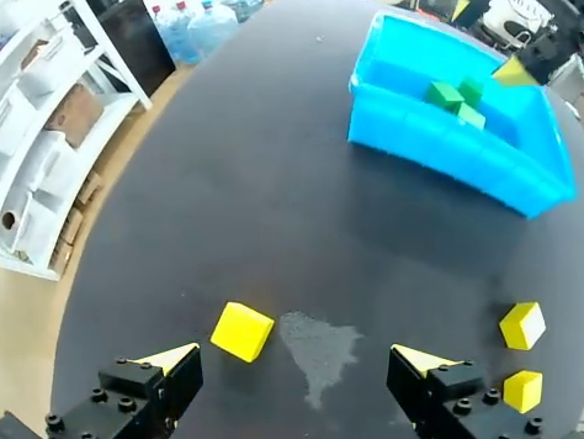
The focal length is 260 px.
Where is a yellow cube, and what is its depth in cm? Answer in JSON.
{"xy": [242, 329], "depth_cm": 15.8}
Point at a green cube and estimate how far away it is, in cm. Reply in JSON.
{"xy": [442, 94], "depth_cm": 19.1}
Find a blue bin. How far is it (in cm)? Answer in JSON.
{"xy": [488, 162], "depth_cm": 15.9}
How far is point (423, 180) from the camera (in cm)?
20.8
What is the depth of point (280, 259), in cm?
19.8
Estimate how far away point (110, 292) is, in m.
0.20
